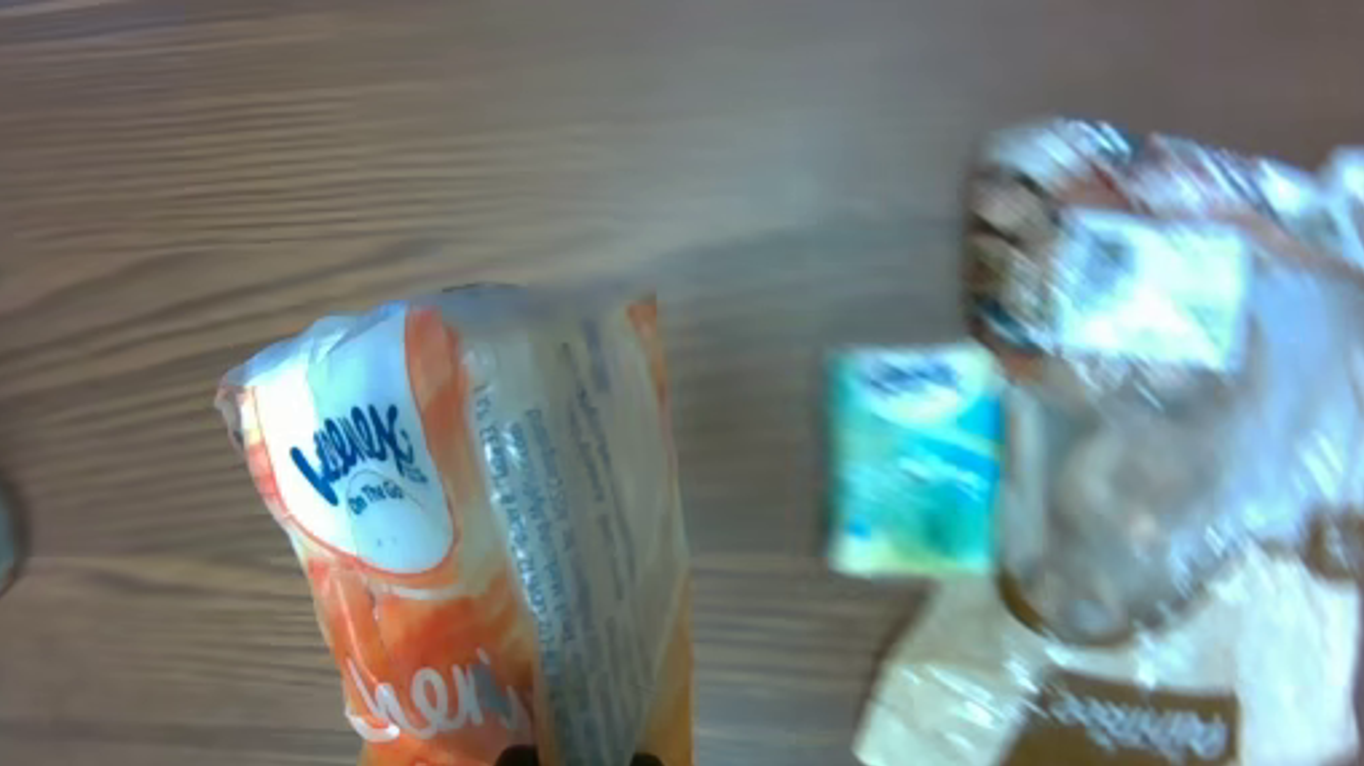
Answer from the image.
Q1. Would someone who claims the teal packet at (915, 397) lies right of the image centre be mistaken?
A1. No.

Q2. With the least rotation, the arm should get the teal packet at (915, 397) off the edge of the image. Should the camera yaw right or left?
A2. Left.

